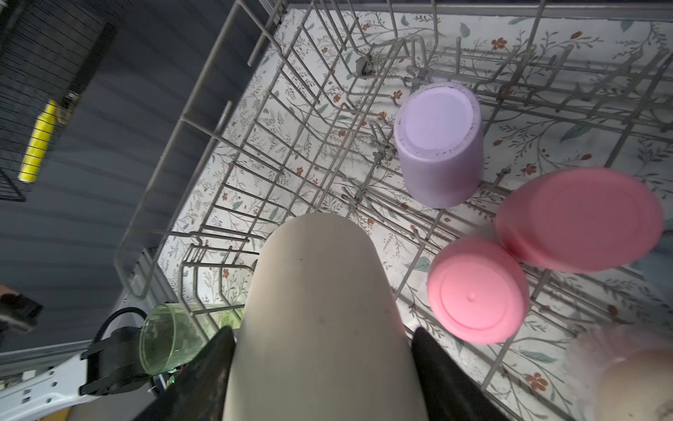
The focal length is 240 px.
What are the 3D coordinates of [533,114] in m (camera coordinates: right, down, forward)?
(0.262, -0.105, 0.294)

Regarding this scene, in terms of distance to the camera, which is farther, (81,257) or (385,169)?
(81,257)

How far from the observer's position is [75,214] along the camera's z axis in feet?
1.734

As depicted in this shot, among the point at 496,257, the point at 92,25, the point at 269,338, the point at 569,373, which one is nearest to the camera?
the point at 269,338

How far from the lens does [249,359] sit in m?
0.071

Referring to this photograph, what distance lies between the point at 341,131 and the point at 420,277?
0.266 meters

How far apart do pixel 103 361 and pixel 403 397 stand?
1.672ft

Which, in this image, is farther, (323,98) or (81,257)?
(81,257)

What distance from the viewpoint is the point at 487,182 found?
0.302 metres

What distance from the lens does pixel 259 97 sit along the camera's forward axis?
0.577 m

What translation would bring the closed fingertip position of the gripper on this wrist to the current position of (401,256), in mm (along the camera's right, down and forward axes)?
(109, 18, 238)

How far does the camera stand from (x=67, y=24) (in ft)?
1.184

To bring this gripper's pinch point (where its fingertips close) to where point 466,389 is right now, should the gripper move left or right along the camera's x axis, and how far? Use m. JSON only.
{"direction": "right", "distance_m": 0.040}

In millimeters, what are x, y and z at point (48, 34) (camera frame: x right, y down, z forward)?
(-424, -246, 363)

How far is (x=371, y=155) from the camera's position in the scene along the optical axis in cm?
39.3

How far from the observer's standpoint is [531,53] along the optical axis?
31.2 cm

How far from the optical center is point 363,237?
0.114 meters

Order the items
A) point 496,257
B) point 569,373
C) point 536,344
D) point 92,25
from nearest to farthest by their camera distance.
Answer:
point 496,257, point 569,373, point 536,344, point 92,25

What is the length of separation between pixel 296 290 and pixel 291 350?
1.9 centimetres

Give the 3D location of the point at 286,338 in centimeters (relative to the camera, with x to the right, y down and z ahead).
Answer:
(-1.1, 3.8, 7.1)

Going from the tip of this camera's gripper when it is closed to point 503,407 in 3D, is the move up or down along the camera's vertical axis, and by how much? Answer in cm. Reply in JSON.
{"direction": "down", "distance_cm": 14.8}

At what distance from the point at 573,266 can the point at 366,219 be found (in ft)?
0.783

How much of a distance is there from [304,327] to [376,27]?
0.529m

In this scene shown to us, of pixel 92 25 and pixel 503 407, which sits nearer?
pixel 503 407

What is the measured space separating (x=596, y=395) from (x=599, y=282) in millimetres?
134

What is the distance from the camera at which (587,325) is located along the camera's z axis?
234 millimetres

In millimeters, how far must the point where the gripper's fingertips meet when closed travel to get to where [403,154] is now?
148
